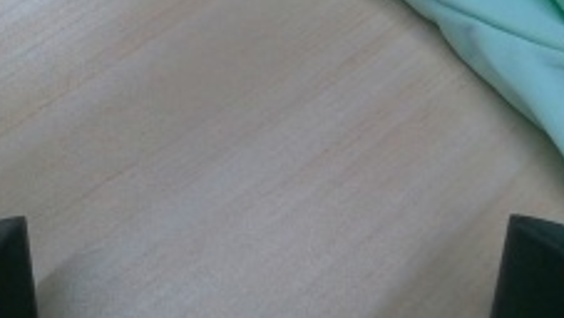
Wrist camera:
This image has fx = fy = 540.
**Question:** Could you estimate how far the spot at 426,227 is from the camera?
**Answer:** Approximately 11.7 centimeters

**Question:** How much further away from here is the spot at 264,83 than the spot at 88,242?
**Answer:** Approximately 2.6 centimeters

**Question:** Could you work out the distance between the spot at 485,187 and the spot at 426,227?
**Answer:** Approximately 1.8 centimeters

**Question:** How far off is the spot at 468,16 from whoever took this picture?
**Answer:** Approximately 14.0 centimeters

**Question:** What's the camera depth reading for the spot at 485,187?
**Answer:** Approximately 12.4 centimeters

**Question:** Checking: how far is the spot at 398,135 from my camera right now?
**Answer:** Approximately 12.8 centimeters

